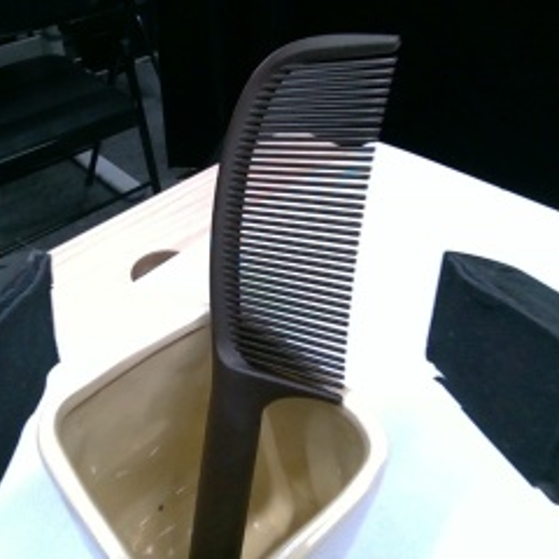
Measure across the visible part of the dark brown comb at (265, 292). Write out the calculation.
Actual span ≈ 4.1 cm
Opposite edges: (209, 283), (349, 306)
Span in pixels = √((349 − 209)² + (306 − 283)²) = 142 px
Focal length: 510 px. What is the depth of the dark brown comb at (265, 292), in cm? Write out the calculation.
Distance = focal length × actual span / span in pixels = 510 × 4.1 / 142 = 14.7 cm
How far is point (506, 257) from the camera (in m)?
0.360
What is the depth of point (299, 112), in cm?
13.3
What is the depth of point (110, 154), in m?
1.727
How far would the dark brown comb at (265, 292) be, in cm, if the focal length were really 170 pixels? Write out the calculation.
Distance = focal length × actual span / span in pixels = 170 × 4.1 / 142 = 4.9 cm
